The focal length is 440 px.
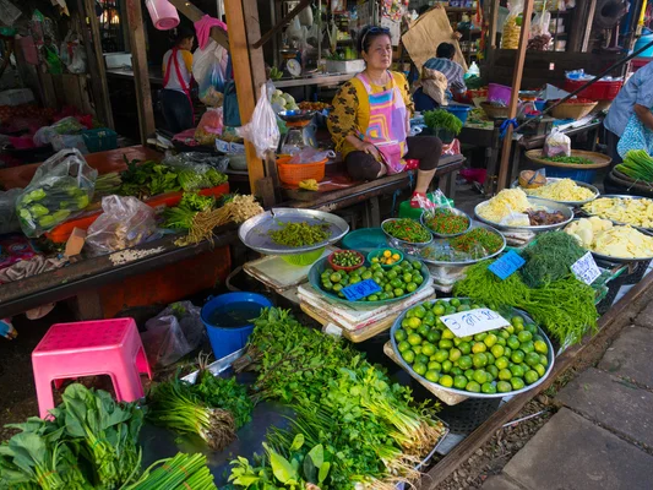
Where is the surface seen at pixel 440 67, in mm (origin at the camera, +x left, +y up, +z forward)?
(-1775, 2756, 6843)

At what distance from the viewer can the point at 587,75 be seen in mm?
7474

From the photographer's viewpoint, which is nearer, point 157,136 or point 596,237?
point 596,237

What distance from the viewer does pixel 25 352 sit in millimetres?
3550

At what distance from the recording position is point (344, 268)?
279 centimetres

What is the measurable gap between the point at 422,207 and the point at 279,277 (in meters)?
1.57

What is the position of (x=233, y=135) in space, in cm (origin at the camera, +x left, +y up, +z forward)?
(87, 102, 415)

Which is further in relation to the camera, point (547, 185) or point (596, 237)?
point (547, 185)

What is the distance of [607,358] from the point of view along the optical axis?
3321mm

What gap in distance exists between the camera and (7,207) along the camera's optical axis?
324 cm

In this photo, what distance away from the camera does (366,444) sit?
1.88 m

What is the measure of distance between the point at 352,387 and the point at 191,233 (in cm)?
168

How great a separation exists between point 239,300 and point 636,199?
157 inches

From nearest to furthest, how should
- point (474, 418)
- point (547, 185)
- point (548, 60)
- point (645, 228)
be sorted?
point (474, 418) < point (645, 228) < point (547, 185) < point (548, 60)

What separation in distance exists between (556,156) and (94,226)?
5303 mm

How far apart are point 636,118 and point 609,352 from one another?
353 centimetres

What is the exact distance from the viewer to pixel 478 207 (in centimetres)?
401

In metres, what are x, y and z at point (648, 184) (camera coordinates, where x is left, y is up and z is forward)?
(-3.52, 0.66, 4.75)

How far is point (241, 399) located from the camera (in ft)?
7.01

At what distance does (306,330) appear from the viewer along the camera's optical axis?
8.19 feet

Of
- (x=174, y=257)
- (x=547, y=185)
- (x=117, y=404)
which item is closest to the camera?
(x=117, y=404)

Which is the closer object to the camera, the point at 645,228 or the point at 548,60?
the point at 645,228

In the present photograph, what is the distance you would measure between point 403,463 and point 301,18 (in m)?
7.66
